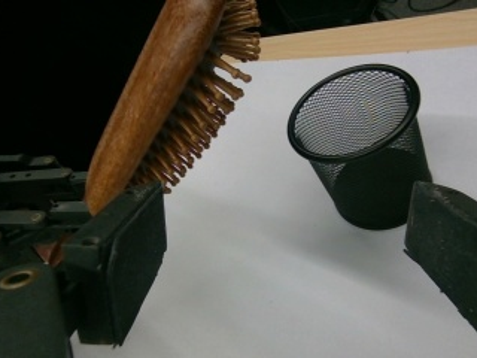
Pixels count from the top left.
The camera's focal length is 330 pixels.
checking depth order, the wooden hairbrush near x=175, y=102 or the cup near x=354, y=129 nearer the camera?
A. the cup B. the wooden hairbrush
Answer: B.
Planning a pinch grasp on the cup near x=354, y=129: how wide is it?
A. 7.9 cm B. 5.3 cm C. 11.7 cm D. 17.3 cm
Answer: A.
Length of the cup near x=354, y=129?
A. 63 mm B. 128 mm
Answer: B.
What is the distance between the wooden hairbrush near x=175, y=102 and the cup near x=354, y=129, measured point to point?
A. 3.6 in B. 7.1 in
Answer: B.
